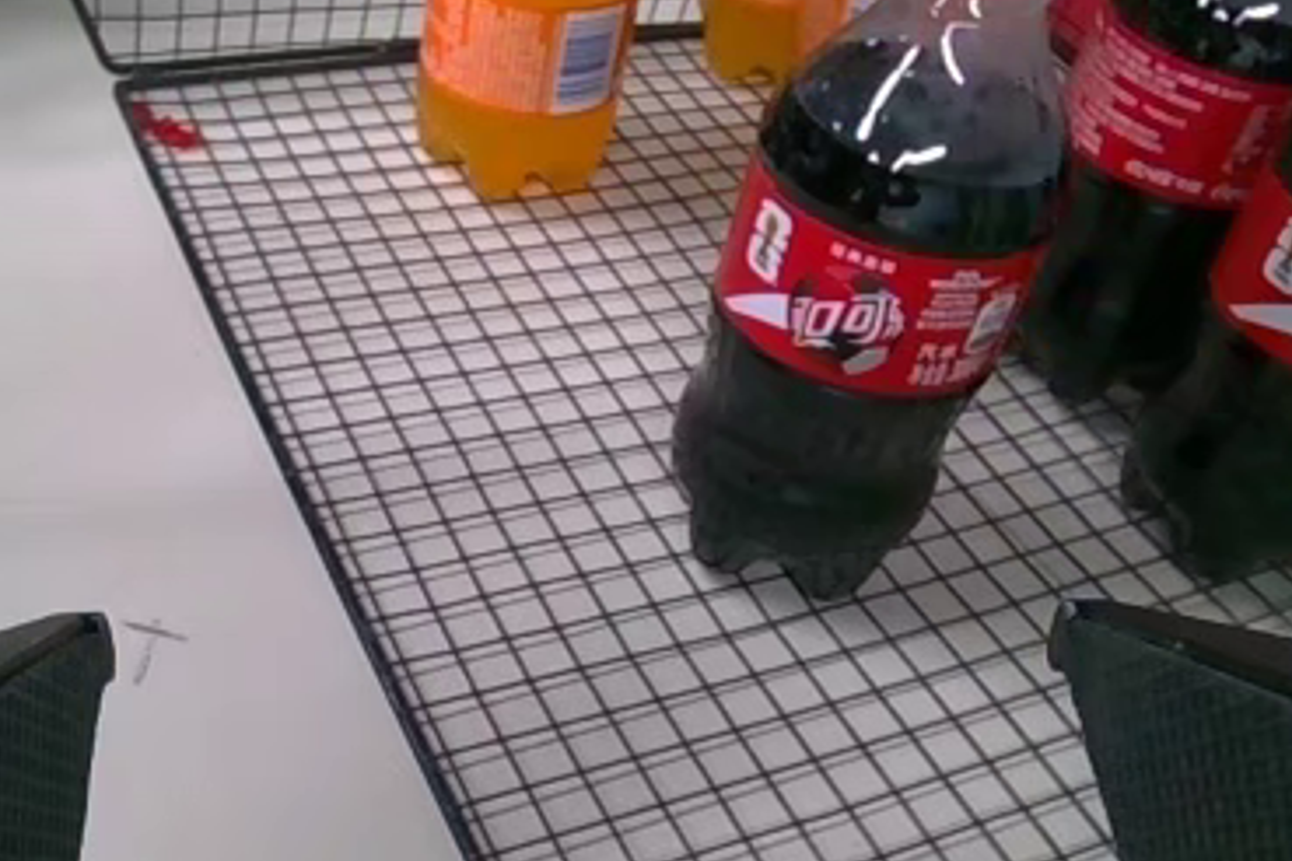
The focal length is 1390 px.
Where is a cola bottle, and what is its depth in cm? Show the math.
Pixel: (901, 194)
Edge pixels: (749, 165), (1037, 252)
Apparent span = √((1037 - 749)² + (252 - 165)²) = 301 px
Physical span ≈ 5.8 cm
Depth = focal length · physical span / apparent span = 1390 · 5.8 / 301 = 26.8 cm
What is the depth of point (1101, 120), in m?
0.335
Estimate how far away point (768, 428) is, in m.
0.300
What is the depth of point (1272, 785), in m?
0.077
